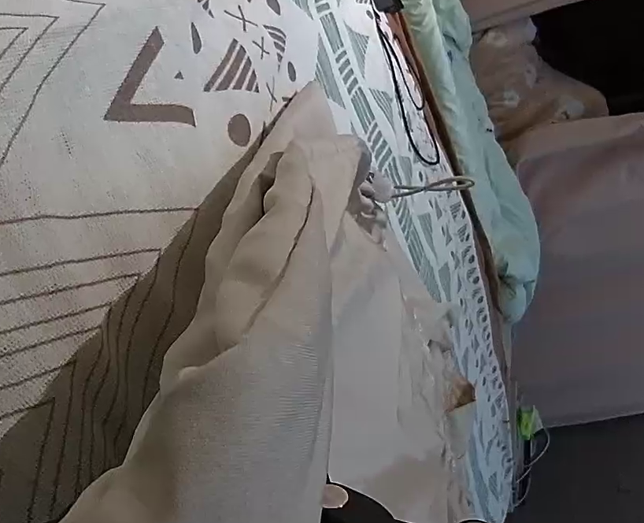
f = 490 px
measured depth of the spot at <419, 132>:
25.7 in
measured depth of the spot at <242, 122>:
8.0 in
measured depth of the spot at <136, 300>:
5.1 in
